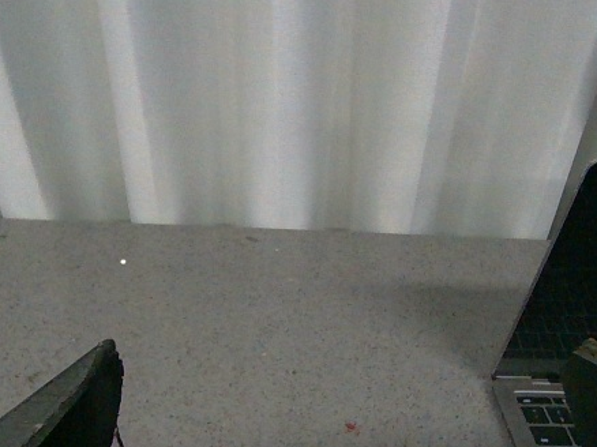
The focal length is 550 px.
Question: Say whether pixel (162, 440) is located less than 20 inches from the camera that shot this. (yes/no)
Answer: yes

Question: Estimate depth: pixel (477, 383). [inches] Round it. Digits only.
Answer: 17

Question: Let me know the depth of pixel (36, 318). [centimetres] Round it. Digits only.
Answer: 48

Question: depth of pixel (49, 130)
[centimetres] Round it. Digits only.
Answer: 60

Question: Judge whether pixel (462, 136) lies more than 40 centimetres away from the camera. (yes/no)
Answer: yes

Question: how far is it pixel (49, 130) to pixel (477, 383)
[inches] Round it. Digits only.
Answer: 20

